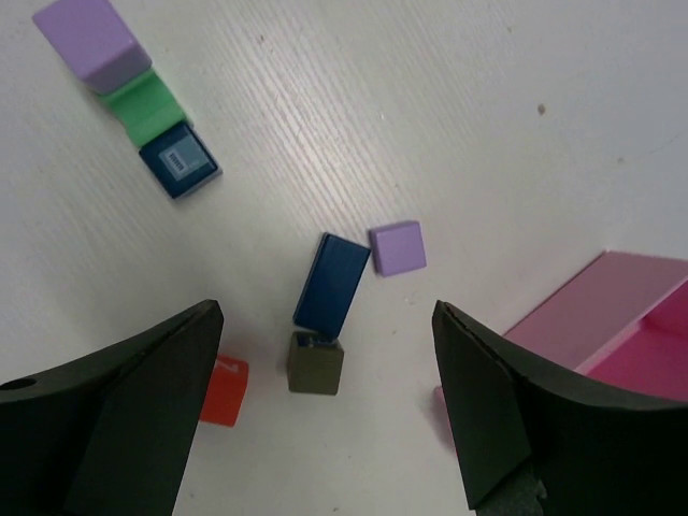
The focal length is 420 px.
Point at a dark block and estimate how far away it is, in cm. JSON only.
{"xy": [316, 357], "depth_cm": 24.7}
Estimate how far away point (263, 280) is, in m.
0.263
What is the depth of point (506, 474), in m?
0.082
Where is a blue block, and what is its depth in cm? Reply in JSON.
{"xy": [340, 260], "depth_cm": 25.7}
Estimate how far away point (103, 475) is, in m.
0.077
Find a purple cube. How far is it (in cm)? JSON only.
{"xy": [87, 31], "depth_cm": 17.4}
